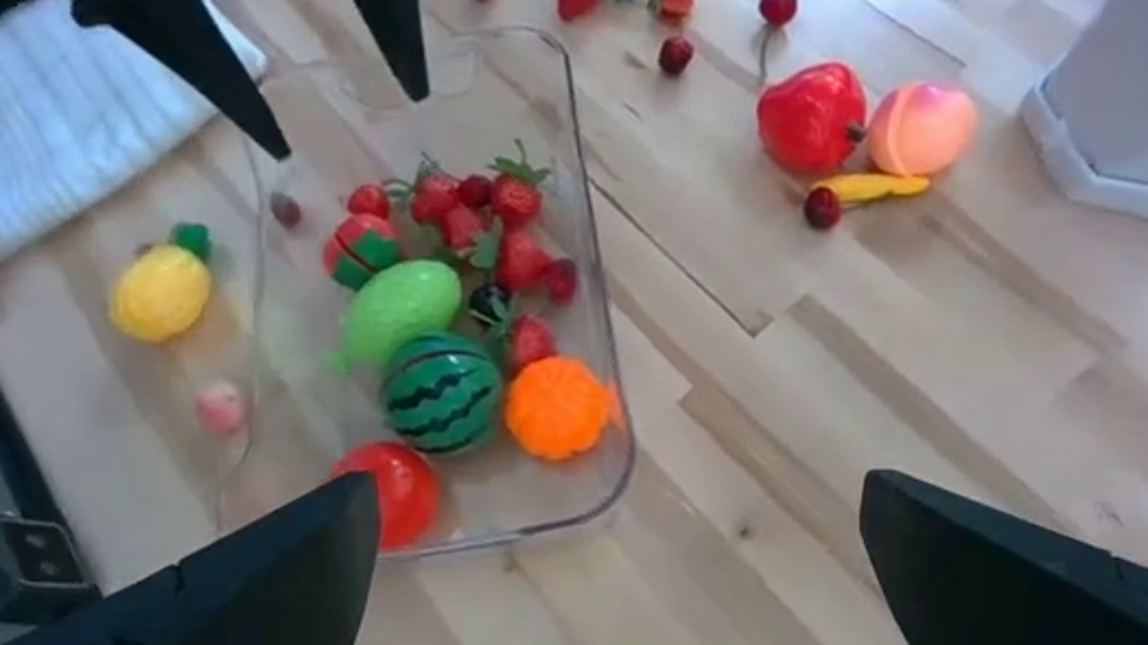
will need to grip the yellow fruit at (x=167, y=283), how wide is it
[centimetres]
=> 5.8 cm.
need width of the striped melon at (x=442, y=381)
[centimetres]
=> 5.8 cm.
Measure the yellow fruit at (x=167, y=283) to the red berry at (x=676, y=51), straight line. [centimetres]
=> 34.1 cm.
